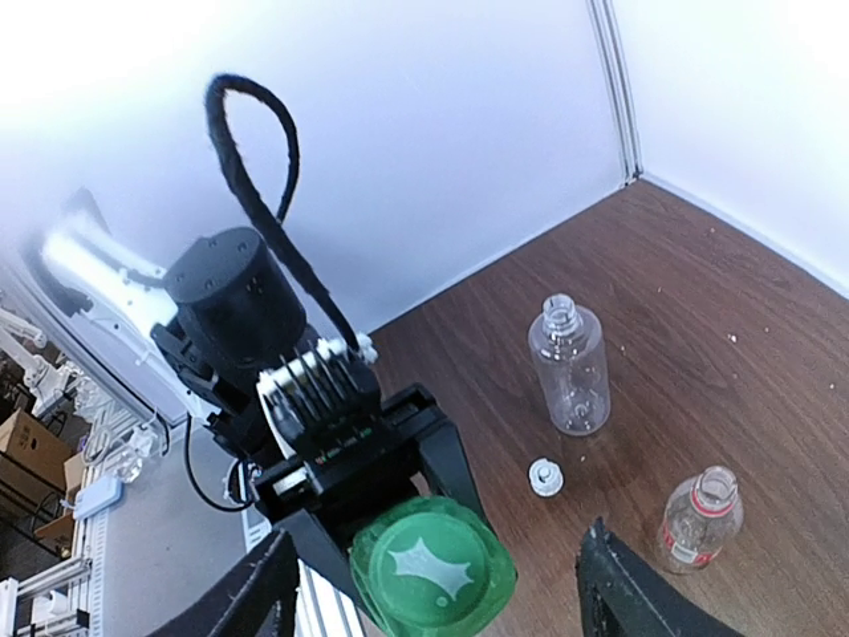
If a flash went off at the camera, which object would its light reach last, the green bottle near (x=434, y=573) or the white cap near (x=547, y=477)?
The white cap
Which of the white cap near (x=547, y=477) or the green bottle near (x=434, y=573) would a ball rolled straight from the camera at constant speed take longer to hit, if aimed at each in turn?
The white cap
